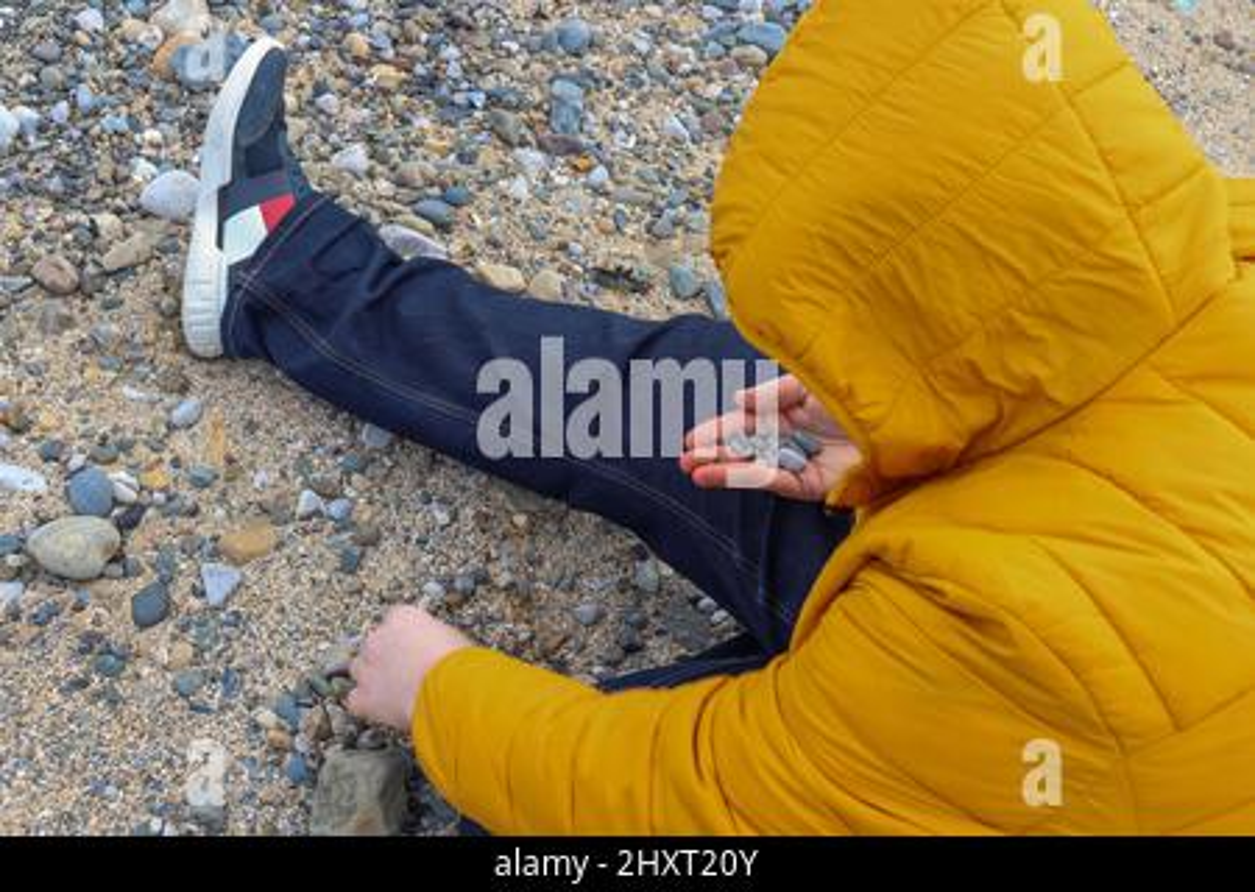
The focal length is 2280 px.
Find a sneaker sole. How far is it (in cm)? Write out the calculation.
Position in the image: (207, 210)
Endpoints: (196, 355), (257, 40)
Span in pixels = √((257 − 196)² + (355 − 40)²) = 321 px
Real span ≈ 28.2 cm
Distance = focal length × real span / span in pixels = 2280 × 28.2 / 321 = 200.3 cm
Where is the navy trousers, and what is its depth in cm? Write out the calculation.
Position in the image: (442, 402)
Endpoints: (263, 246), (810, 581)
Span in pixels = √((810 − 263)² + (581 − 246)²) = 641 px
Real span ≈ 54.7 cm
Distance = focal length × real span / span in pixels = 2280 × 54.7 / 641 = 194.6 cm
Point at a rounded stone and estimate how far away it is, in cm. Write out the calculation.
Position in the image: (73, 547)
Endpoints: (26, 550), (121, 544)
Span in pixels = √((121 − 26)² + (550 − 544)²) = 95 px
Real span ≈ 7.8 cm
Distance = focal length × real span / span in pixels = 2280 × 7.8 / 95 = 187.2 cm
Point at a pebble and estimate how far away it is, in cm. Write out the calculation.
Position in the image: (361, 793)
Endpoints: (310, 826), (408, 765)
Span in pixels = √((408 − 310)² + (826 − 765)²) = 115 px
Real span ≈ 8.9 cm
Distance = focal length × real span / span in pixels = 2280 × 8.9 / 115 = 176.5 cm
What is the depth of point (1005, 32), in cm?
139.3
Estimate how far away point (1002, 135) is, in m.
1.38
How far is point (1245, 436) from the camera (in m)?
1.45
